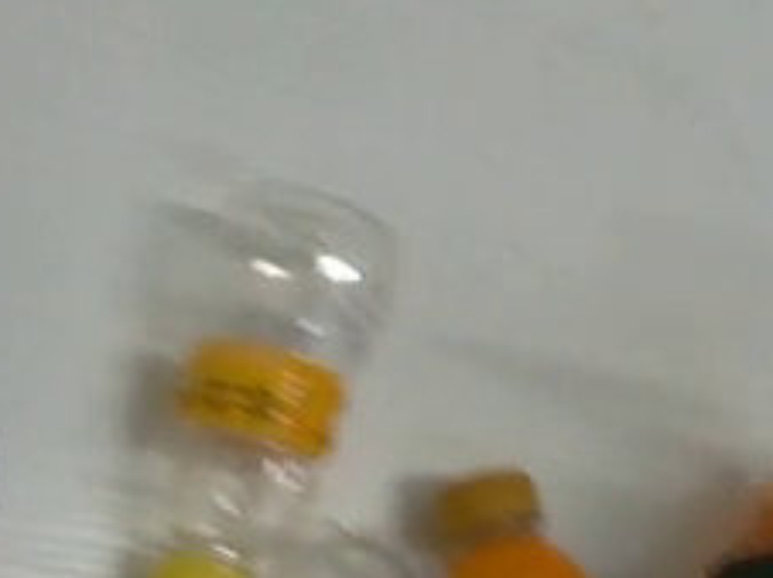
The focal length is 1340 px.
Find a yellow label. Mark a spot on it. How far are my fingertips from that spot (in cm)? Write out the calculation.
Where the fingertips would meet: pixel (377, 429), depth ≈ 14.9 cm
Yellow label: pixel (251, 391), depth ≈ 43.2 cm
Ahead = object depth - fingertip depth = 43.2 - 14.9 = 28.3 cm
Right of the fingertips ≈ -5.2 cm
Down from the fingertips ≈ 1.9 cm
Distance = √(ahead² + right² + down²) = √(28.3² + (-5.2)² + 1.9²) = 28.8 cm
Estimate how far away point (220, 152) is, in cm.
50.6
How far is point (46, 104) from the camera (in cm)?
47.8
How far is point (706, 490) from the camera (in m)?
0.569
